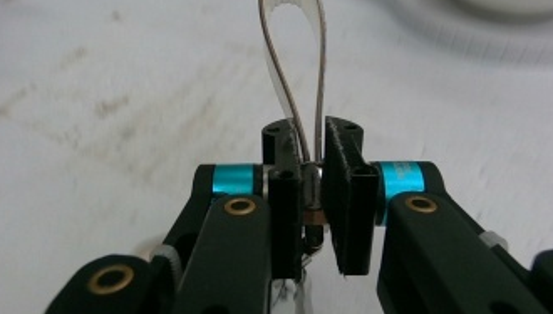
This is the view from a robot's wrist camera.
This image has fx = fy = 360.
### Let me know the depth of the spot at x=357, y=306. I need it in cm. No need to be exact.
14

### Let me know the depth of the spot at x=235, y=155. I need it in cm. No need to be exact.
19

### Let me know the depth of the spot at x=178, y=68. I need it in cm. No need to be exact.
25

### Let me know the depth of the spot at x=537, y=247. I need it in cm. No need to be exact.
15

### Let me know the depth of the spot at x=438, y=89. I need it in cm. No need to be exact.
21

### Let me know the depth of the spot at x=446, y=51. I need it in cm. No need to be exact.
24

